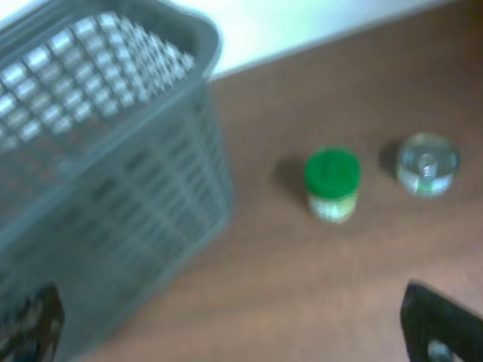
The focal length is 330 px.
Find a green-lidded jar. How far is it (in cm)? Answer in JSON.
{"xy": [332, 170], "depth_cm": 40.0}
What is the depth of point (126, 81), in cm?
49.5
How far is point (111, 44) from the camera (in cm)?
44.6
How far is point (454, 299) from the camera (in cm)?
36.9
